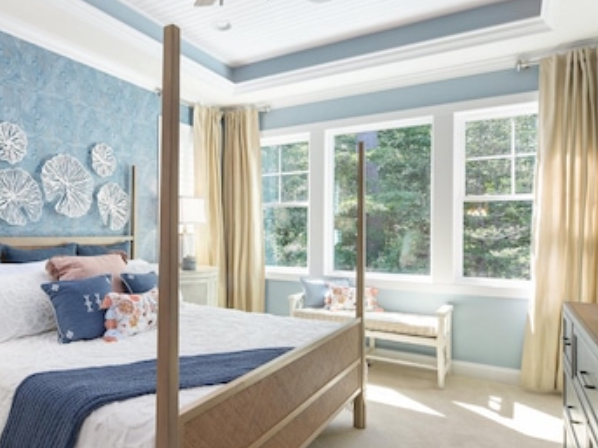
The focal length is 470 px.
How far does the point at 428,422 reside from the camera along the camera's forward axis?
10.8 feet

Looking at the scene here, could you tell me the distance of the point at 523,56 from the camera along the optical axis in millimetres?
4246

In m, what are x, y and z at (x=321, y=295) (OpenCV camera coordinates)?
(0.18, 0.70, 4.72)

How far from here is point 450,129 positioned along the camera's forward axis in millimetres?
4569

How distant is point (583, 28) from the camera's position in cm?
379

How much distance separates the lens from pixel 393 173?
491 cm

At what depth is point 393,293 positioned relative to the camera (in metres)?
4.76

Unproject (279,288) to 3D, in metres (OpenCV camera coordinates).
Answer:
(-0.25, 0.72, 5.29)

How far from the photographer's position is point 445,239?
4595 millimetres

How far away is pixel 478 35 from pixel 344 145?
5.35ft

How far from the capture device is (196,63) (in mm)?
4155

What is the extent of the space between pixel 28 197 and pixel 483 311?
12.6 ft

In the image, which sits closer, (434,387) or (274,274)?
(434,387)

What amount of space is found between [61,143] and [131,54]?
916 millimetres

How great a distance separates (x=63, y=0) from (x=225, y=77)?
2024 mm

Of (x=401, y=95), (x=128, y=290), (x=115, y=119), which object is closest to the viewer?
(x=128, y=290)

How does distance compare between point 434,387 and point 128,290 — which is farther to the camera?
point 434,387

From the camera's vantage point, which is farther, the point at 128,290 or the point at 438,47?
the point at 438,47

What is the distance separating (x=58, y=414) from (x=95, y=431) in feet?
0.59

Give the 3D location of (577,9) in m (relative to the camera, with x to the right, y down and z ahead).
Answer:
(1.69, -1.34, 3.47)

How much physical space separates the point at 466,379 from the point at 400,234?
140 cm

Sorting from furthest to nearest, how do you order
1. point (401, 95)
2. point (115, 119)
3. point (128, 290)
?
1. point (401, 95)
2. point (115, 119)
3. point (128, 290)

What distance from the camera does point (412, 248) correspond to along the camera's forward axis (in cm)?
482
